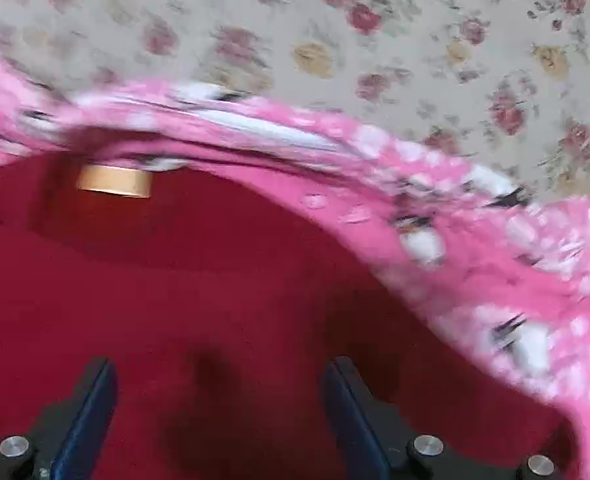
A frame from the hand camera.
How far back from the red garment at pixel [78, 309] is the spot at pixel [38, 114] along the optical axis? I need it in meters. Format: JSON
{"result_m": 0.075}
